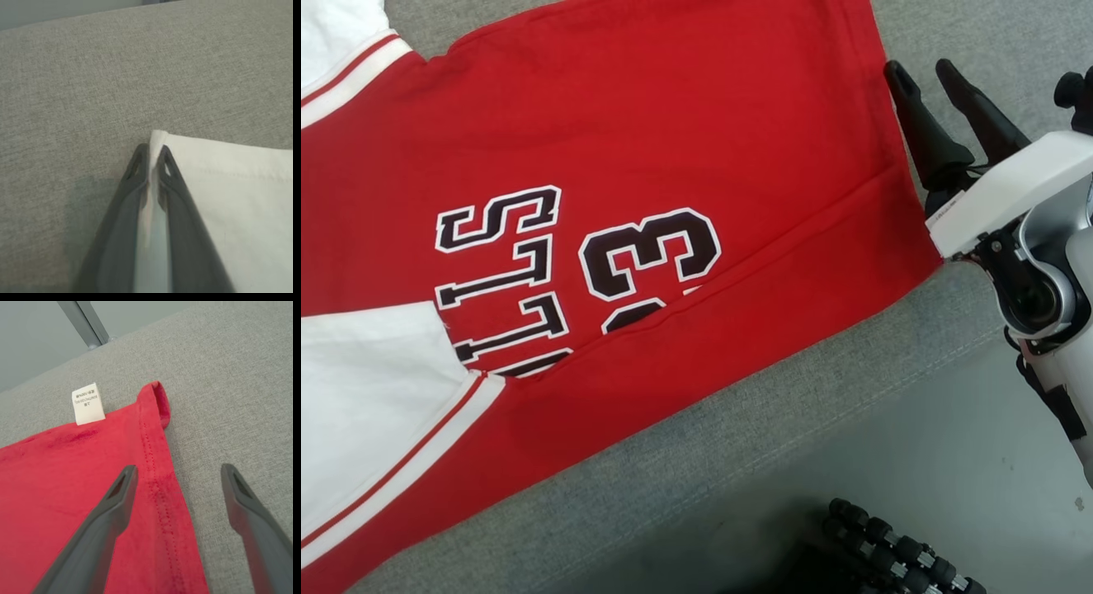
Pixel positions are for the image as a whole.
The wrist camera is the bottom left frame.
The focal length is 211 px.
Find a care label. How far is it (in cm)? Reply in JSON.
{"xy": [89, 403], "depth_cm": 18.5}
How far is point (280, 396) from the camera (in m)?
0.157
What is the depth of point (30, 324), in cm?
54.3
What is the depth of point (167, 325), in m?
0.277
